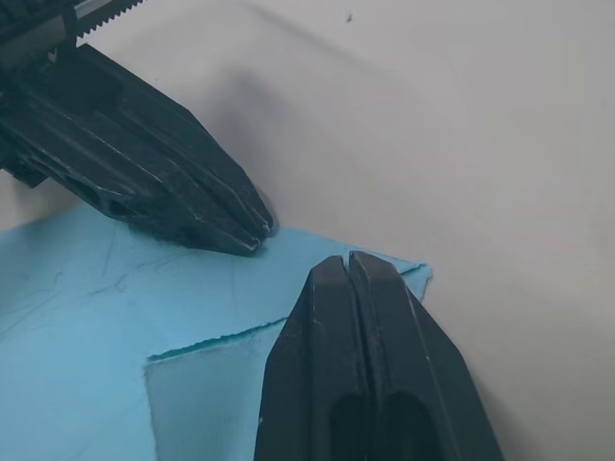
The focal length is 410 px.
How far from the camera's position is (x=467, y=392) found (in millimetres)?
60

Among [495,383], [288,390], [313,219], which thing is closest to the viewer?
[288,390]

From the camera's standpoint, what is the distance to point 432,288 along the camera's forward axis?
9.7cm

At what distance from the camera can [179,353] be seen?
0.095m

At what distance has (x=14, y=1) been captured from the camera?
0.093 meters

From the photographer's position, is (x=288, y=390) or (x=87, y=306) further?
(x=87, y=306)

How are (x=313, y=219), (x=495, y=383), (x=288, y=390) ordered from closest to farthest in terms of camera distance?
(x=288, y=390) → (x=495, y=383) → (x=313, y=219)

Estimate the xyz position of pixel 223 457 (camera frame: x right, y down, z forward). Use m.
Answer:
(-0.016, 0.045, 0.081)

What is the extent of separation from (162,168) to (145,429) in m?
0.057

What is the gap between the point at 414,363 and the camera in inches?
2.39

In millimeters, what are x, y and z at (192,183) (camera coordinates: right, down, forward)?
(-28, -11, 99)

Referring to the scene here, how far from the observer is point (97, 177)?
9.3 centimetres

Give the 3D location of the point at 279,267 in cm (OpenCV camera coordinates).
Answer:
(-0.7, 1.0, 10.6)

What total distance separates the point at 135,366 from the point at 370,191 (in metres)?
0.075

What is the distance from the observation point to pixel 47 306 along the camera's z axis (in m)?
0.111

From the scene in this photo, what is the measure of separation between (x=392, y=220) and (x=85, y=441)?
8.8 centimetres

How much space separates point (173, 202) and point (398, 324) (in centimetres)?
6.0

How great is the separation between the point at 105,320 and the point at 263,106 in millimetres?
88

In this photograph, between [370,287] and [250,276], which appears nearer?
[370,287]

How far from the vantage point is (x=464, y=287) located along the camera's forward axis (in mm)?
96

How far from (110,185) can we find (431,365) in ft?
0.253

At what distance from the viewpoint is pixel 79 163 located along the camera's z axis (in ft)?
0.306

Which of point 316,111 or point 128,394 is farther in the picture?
point 316,111
